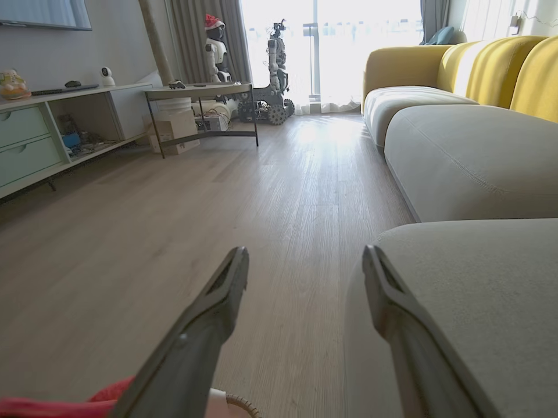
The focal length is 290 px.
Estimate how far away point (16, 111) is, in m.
1.330
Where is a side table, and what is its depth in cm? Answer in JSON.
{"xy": [198, 92], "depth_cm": 194.9}
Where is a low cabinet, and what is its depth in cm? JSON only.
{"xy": [6, 144], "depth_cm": 130.1}
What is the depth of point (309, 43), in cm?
352.0
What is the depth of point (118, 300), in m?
0.852
